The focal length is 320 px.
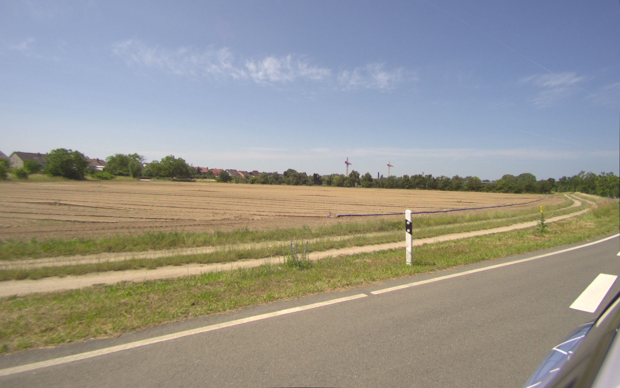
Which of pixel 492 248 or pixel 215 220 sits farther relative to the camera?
pixel 215 220

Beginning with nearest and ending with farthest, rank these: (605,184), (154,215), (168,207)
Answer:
(154,215) → (168,207) → (605,184)

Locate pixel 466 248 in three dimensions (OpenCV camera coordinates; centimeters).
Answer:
(418, 147, 834)

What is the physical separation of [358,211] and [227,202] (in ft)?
37.1

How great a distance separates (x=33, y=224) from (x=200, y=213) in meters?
6.88

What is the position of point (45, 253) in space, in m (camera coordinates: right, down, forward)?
(-6.24, 1.46, 7.68)

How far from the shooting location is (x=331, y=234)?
1002 cm

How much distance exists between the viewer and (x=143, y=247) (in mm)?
8623

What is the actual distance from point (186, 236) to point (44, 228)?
5231 mm

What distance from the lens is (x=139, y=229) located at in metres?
11.0

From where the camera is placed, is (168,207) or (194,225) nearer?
(194,225)

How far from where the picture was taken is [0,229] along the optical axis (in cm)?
1047

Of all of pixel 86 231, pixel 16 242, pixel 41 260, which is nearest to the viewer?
pixel 41 260

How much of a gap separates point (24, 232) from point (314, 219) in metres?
11.1

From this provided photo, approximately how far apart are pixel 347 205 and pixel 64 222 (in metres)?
20.1

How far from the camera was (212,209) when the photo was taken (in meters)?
21.5

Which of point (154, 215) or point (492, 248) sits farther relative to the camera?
point (154, 215)

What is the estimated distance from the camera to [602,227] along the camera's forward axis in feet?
47.7

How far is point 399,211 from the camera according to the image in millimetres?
22952

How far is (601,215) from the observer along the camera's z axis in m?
22.0

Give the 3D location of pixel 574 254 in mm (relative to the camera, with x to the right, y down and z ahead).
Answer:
(6718, 1541, 8007)

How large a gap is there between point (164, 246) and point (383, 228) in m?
8.60

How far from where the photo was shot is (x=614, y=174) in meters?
64.2
